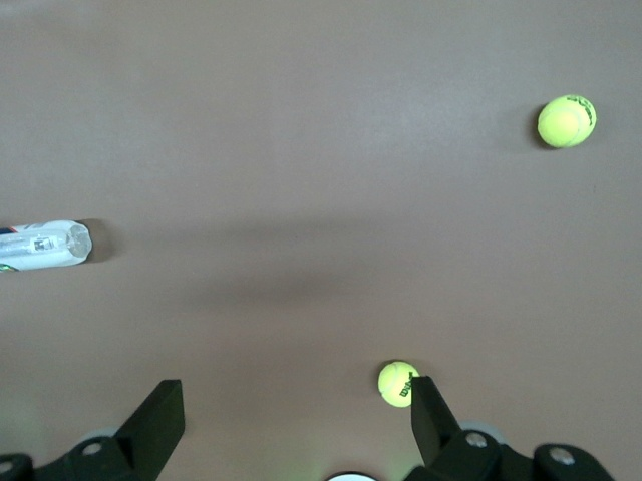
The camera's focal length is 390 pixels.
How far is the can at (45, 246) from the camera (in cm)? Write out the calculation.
Actual size ≈ 6.9 cm
Edge pixels: (43, 223), (47, 267)
Apparent size = √((47 - 43)² + (267 - 223)²) = 44 px
Depth = focal length · actual size / apparent size = 390 · 6.9 / 44 = 61.2 cm
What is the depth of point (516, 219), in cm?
58.0
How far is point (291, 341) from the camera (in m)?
0.664
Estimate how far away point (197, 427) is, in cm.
72.5
